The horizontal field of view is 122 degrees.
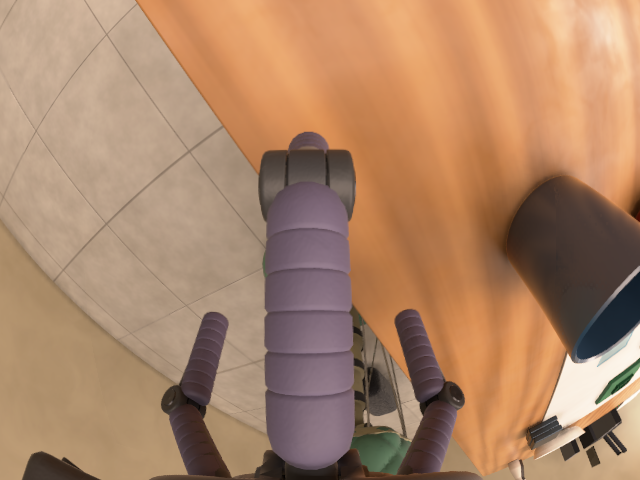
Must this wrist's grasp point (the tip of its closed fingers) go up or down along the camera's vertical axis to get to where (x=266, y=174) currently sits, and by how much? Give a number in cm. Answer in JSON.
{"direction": "up", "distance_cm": 2.7}

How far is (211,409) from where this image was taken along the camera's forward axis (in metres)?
2.142

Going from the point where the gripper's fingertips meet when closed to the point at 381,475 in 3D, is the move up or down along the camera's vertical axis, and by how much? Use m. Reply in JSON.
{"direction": "down", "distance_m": 0.034}

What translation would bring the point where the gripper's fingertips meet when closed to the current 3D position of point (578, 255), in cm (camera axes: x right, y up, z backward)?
(14.0, 0.8, 1.5)

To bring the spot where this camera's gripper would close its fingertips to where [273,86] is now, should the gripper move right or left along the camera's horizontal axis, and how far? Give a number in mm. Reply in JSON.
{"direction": "left", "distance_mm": 18}

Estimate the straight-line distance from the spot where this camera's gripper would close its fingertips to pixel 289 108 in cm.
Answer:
8.3

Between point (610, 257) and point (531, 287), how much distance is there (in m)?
0.065

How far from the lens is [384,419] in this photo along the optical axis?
2.408 m

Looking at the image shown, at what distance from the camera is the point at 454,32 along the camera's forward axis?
0.380 ft

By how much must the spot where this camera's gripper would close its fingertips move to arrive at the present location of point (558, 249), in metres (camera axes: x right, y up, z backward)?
(0.137, 0.011, 0.000)

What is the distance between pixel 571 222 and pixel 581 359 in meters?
0.085

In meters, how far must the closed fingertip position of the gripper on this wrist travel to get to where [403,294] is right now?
0.107

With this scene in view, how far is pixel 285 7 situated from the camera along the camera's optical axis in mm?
110

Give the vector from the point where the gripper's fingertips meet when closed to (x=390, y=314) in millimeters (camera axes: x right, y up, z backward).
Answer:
(59, -41, -93)

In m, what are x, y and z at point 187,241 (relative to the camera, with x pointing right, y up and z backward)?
(-0.589, -0.007, -1.250)

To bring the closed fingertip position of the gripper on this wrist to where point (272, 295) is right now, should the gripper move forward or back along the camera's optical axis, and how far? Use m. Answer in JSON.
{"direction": "back", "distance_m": 0.089}

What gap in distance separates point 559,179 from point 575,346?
107 mm

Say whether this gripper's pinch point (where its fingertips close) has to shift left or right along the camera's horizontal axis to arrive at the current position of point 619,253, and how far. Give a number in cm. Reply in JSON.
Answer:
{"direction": "right", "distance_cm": 15.1}

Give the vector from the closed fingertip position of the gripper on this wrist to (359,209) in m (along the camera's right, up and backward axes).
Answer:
(0.027, 0.034, -0.041)

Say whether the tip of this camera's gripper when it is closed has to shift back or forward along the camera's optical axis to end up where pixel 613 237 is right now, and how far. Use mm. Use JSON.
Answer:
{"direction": "back", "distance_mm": 30}
